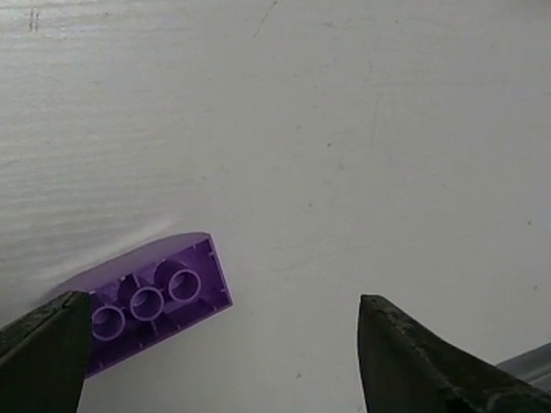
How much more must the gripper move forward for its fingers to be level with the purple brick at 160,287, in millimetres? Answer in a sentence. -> The along-axis distance from the fingertips to the purple brick at 160,287 works out to 48 millimetres.
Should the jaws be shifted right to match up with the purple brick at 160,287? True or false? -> false
